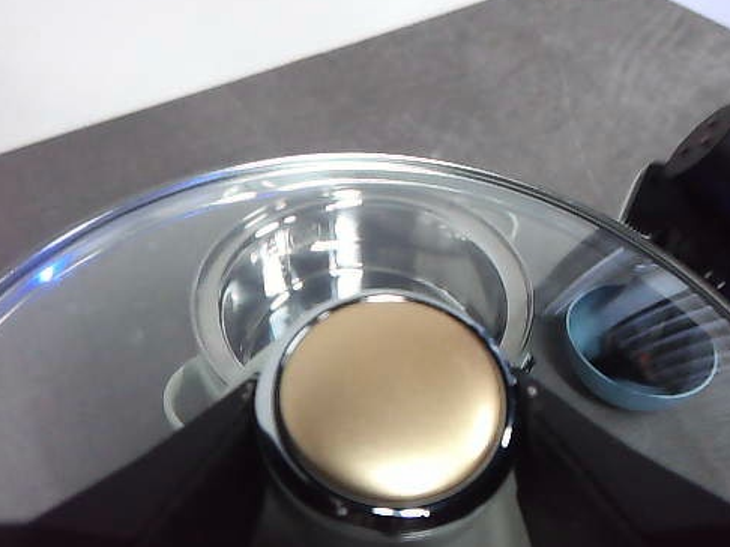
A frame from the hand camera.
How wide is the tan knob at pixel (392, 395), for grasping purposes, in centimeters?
3.4

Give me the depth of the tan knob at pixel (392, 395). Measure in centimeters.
10.4

